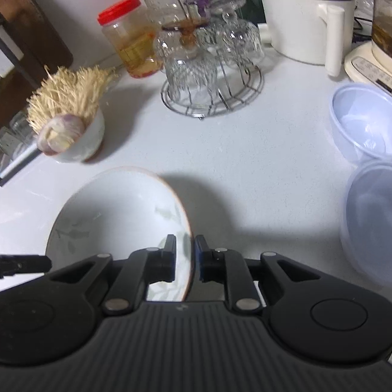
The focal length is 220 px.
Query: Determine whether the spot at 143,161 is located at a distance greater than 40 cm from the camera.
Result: no
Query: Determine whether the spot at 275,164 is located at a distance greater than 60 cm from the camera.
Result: no
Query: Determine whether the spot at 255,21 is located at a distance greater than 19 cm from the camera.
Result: yes
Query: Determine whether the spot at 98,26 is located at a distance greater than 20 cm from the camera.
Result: yes
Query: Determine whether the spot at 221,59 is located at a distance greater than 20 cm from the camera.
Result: yes
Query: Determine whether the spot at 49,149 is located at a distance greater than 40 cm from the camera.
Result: no
